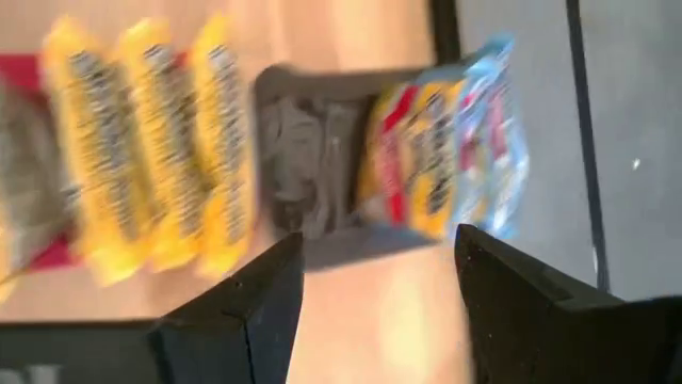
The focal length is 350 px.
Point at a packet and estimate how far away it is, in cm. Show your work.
Pixel: (224, 132)
Endpoints: (196, 147), (253, 144)
Size in the image = √((253 - 196)² + (147 - 144)²) = 57 px
Real size ≈ 3.1 cm
Depth = focal length × real size / size in the image = 350 × 3.1 / 57 = 19.0 cm
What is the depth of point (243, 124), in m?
0.193
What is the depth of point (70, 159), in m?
0.172
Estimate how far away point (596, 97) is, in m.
1.376
